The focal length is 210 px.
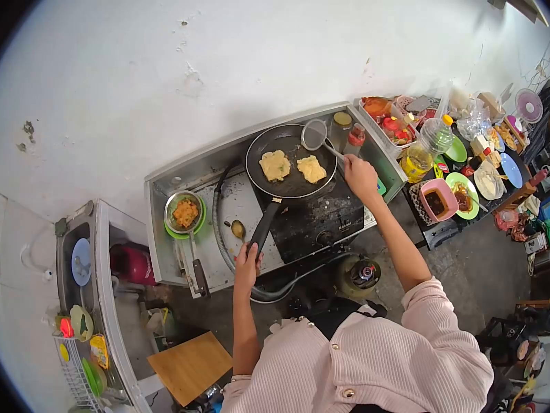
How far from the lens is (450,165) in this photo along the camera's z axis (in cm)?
64.9

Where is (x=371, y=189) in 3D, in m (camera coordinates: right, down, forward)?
(0.196, -0.035, 0.397)

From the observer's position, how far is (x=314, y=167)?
58.8 cm

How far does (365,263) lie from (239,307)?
85.7 cm

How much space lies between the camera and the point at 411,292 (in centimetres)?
29.6

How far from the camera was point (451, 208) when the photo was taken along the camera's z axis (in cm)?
55.1

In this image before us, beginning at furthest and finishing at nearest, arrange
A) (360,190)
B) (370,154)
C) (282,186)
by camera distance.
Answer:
(370,154), (282,186), (360,190)

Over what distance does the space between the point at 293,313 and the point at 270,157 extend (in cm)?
101.6

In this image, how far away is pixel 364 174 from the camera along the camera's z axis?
0.41m

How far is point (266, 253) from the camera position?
0.66m

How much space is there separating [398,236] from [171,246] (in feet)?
2.28

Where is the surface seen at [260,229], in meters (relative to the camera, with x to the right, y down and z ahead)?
(-0.033, 0.052, 0.468)

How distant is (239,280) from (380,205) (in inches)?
12.38

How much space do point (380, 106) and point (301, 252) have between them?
22.03 inches

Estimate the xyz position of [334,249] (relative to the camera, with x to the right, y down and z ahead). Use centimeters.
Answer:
(33.4, 24.4, 113.9)

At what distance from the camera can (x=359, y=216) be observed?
58.4cm

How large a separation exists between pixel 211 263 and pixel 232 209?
0.20m

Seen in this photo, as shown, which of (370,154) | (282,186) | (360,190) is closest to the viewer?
(360,190)

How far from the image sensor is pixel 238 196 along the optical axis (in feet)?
2.49

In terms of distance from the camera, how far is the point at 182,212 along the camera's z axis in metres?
0.71

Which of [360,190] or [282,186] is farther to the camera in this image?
[282,186]

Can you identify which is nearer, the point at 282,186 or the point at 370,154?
the point at 282,186
